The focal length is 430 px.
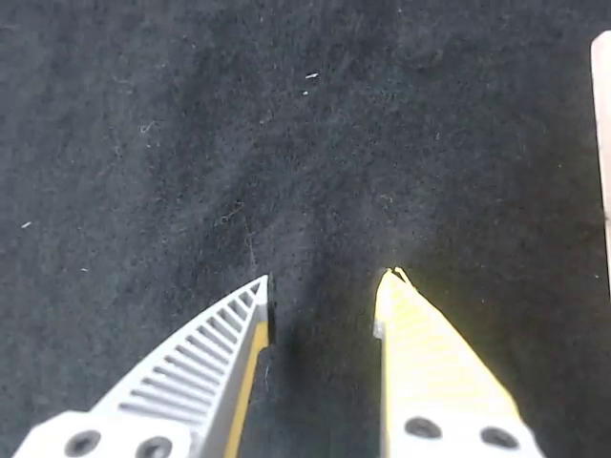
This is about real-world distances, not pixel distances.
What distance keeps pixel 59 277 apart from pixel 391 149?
0.119 metres

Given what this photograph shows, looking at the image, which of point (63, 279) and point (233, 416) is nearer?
point (233, 416)

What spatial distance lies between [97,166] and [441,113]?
0.119 metres

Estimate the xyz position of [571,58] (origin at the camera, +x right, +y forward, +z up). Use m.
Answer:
(0.097, 0.153, 0.058)

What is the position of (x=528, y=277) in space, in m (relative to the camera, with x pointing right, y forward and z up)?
(0.077, 0.145, -0.018)

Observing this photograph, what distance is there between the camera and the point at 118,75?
15.1 centimetres

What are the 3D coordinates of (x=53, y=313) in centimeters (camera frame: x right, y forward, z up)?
(-7.9, 14.3, -3.0)

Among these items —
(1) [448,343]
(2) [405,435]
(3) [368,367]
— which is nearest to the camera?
(2) [405,435]

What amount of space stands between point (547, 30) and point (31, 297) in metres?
0.200

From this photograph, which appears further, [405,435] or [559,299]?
[559,299]

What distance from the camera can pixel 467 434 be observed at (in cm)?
7.2

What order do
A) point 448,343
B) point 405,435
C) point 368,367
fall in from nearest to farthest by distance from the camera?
point 405,435, point 448,343, point 368,367

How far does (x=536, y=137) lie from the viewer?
15.0cm

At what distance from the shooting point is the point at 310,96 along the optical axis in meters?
0.151

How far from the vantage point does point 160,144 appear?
14.8cm

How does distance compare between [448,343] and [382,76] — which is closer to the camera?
[448,343]

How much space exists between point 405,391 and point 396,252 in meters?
0.067

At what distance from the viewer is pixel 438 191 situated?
5.82 inches

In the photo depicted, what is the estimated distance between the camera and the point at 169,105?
150mm

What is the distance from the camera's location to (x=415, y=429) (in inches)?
2.98

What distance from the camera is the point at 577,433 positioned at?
0.458 ft

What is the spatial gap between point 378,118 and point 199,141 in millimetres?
62

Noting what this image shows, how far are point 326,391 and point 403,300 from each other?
4.6cm
